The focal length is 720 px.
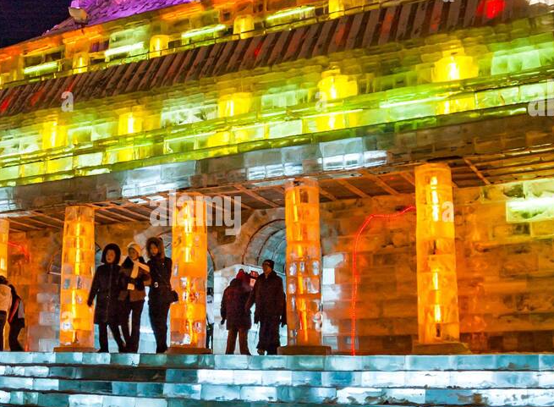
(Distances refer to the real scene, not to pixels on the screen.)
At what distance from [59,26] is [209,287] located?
44.9 feet

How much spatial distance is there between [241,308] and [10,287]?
5.70 m

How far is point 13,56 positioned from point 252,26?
1029 cm

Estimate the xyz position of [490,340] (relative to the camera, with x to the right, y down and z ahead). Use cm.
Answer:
(513, 333, 1792)

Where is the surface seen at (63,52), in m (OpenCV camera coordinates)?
(-8.13, -5.75, 27.20)

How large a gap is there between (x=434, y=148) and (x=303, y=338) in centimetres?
510

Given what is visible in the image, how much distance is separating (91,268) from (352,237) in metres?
7.23

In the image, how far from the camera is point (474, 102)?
18.4 m

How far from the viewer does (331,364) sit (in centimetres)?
1096

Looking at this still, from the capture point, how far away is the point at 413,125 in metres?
16.6

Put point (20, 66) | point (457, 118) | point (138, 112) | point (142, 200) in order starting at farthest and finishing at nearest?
1. point (20, 66)
2. point (138, 112)
3. point (142, 200)
4. point (457, 118)

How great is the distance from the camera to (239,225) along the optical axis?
827 inches

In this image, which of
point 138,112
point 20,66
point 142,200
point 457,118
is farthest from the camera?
point 20,66

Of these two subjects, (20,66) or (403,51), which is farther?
(20,66)

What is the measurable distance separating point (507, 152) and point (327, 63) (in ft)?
20.4

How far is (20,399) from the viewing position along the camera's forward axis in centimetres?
1057

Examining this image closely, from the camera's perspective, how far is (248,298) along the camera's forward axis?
15007 mm

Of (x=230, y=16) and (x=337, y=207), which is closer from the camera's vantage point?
(x=337, y=207)

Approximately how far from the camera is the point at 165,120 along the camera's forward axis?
890 inches

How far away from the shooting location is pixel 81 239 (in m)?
19.4

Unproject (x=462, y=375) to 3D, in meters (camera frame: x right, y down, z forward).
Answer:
(2.43, 2.28, 9.75)

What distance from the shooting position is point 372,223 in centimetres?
1992
